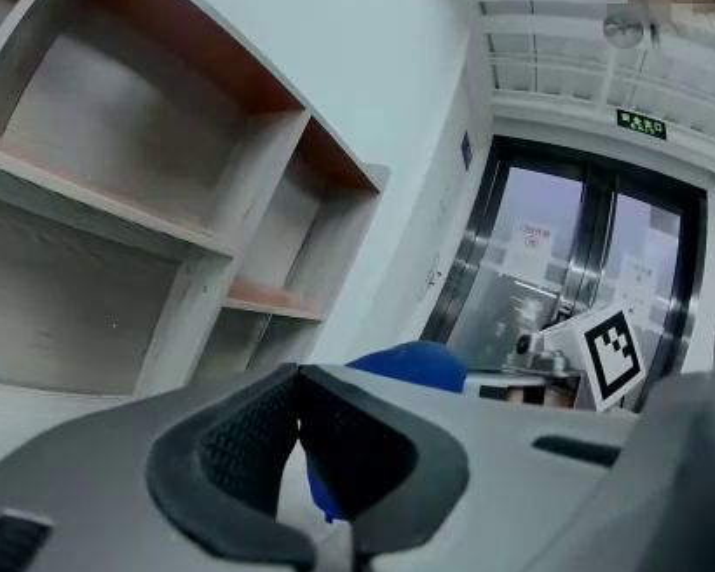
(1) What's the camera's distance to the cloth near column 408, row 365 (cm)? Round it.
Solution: ~18 centimeters
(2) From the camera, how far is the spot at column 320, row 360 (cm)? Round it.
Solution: ~88 centimeters
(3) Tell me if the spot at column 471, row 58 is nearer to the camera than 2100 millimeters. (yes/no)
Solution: Yes
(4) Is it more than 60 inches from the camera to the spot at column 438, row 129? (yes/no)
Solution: No
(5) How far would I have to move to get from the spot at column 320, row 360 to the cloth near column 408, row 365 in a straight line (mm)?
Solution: ~752 millimeters
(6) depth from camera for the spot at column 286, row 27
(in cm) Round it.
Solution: ~32 centimeters
